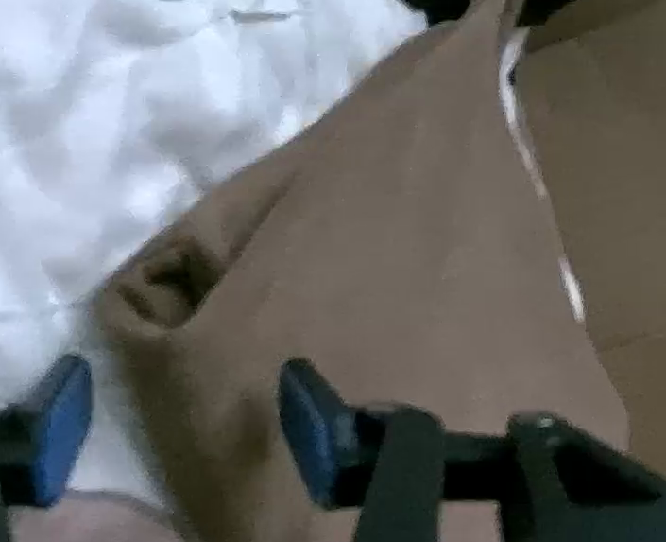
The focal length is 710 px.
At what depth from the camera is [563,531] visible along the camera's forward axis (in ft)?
0.225

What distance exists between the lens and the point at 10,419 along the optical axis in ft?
0.301

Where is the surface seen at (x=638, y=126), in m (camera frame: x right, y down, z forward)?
(0.308, -0.131, 0.635)

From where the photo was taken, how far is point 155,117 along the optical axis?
167 mm

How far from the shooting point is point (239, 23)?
0.660 ft

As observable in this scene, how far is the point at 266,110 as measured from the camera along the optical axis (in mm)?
201

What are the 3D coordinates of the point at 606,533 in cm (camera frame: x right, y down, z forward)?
(3.0, 2.8, 6.7)

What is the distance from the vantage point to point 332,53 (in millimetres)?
244

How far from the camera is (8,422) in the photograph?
0.091 m

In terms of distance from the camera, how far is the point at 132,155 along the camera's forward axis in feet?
0.524

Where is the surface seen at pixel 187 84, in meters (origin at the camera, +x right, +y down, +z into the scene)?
(-0.038, -0.049, 0.177)

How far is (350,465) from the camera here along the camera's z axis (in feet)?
0.322
